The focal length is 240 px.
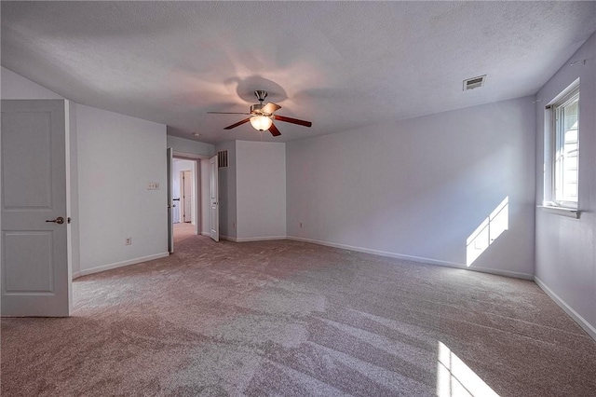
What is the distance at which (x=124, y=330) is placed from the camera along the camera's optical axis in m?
2.11

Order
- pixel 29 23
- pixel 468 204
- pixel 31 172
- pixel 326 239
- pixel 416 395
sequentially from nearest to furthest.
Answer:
pixel 416 395 → pixel 29 23 → pixel 31 172 → pixel 468 204 → pixel 326 239

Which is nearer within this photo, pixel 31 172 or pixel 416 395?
pixel 416 395

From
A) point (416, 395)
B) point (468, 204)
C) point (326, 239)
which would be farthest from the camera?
point (326, 239)

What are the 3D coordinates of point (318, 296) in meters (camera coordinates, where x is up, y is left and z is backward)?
(-1.12, -0.23, -2.79)

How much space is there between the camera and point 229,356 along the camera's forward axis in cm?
177

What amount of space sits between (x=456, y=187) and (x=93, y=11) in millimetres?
4620

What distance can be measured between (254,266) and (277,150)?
3188 millimetres

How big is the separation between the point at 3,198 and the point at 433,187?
534cm

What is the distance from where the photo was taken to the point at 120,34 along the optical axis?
195 cm

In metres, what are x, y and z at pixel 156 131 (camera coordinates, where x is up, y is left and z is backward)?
(1.22, 2.58, -4.46)

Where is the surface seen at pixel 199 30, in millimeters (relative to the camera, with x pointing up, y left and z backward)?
(1300, 760, -1887)

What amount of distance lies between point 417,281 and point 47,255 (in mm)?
4142

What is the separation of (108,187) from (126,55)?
8.05ft

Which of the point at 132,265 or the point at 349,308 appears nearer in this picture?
the point at 349,308

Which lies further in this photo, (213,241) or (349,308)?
(213,241)

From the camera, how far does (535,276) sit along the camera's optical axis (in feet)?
10.8

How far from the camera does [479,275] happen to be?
3.51 meters

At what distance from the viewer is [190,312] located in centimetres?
241

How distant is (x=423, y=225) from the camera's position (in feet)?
13.7

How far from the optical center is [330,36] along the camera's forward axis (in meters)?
1.98

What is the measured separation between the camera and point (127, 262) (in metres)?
4.06

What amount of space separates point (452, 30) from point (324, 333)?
266 centimetres
